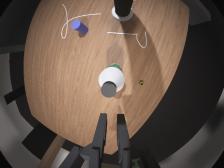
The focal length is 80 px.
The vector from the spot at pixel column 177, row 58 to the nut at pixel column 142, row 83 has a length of 23 centimetres.
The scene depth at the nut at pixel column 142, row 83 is 35 centimetres.
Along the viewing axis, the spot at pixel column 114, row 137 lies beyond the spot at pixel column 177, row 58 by 20 centimetres.
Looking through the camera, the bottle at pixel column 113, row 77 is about 18 centimetres away.
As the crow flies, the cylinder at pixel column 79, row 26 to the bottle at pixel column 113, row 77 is 23 centimetres.
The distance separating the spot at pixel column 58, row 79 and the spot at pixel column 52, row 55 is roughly 14 centimetres.
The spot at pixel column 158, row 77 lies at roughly 34 centimetres from the camera.
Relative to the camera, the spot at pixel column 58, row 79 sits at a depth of 38 centimetres.
